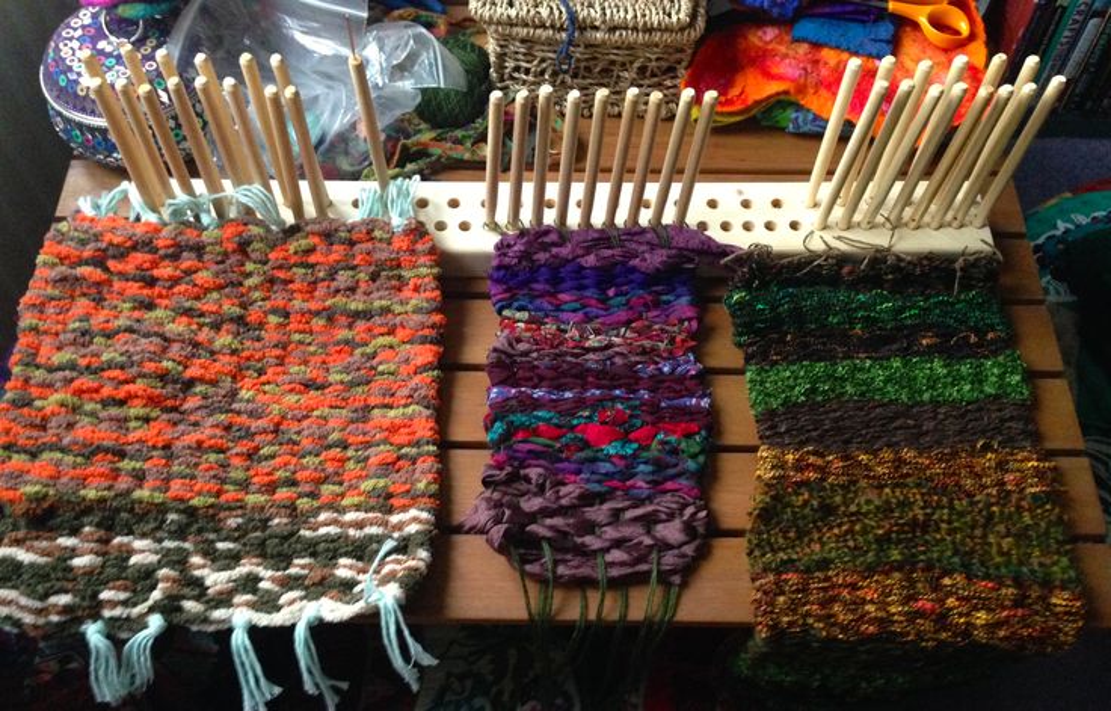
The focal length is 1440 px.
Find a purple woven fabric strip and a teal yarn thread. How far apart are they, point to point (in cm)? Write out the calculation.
Purple woven fabric strip: pixel (597, 403), depth ≈ 100.2 cm
Teal yarn thread: pixel (394, 624), depth ≈ 91.8 cm
Offset in the image plane ≈ 19.0 cm
Depth offset = 100.2 - 91.8 = 8.4 cm
Total distance = √(offset in the image plane² + depth offset²) = √(19.0² + 8.4²) = 20.8 cm
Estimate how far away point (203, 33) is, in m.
1.11
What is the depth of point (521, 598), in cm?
95.6
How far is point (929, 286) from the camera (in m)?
1.06
